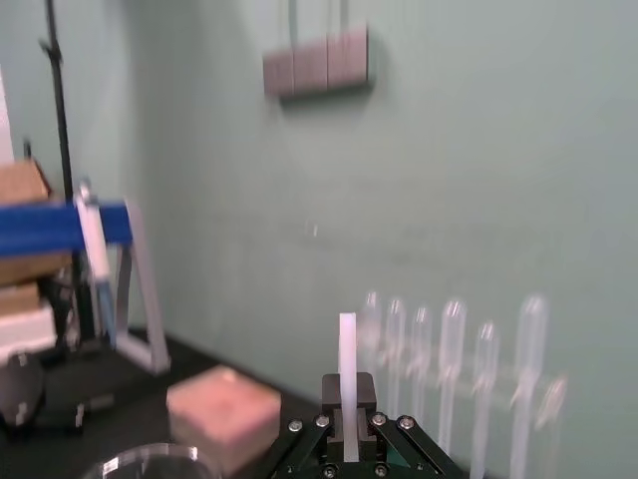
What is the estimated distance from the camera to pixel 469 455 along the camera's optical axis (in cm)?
69.2

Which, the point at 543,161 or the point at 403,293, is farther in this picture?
the point at 403,293

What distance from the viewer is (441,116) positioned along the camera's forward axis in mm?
657

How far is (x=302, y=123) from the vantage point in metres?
0.841

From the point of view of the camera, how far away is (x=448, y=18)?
0.627 meters

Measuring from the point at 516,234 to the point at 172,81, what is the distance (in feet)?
3.240

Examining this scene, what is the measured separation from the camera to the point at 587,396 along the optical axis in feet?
1.895

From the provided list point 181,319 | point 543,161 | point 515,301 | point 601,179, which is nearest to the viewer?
point 601,179

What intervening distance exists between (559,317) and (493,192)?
8.47 inches

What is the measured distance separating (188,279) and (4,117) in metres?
1.764

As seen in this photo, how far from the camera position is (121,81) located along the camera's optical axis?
1.285 meters

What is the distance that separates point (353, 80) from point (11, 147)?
227.2 centimetres

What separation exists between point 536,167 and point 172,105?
96.8 cm

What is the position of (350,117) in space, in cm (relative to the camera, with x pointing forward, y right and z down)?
(76.6, 5.4, -25.1)

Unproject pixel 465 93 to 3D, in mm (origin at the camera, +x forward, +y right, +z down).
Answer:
(628, 229, -246)

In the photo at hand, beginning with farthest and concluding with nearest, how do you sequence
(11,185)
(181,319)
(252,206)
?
(11,185), (181,319), (252,206)

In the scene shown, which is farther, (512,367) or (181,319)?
(181,319)

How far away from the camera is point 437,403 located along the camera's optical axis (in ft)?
2.318

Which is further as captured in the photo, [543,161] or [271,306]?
[271,306]

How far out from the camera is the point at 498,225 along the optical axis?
24.65 inches

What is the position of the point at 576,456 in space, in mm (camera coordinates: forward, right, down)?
(598, 390, 324)

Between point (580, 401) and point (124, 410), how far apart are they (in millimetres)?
658

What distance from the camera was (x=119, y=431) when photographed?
1.582 feet
